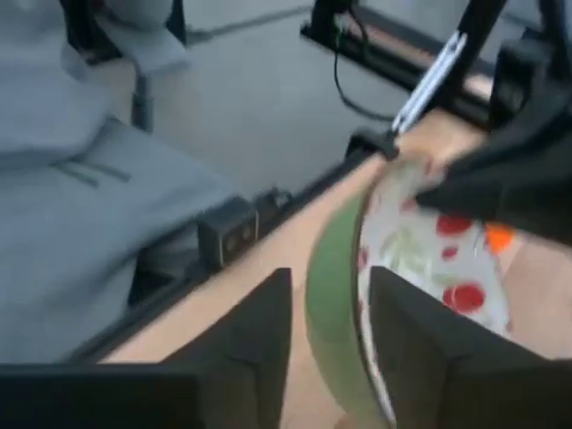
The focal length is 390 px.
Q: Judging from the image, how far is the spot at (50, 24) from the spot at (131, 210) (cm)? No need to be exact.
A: 32
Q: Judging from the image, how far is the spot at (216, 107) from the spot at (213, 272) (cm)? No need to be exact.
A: 175
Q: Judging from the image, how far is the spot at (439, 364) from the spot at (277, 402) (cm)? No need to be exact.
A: 3
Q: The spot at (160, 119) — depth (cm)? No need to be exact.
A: 183
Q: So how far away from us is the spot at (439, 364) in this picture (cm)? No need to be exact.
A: 6
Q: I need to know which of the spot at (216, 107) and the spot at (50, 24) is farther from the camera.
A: spot at (216, 107)
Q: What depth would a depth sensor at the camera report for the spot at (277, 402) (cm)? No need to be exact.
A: 7
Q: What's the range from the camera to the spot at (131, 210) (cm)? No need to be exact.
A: 60
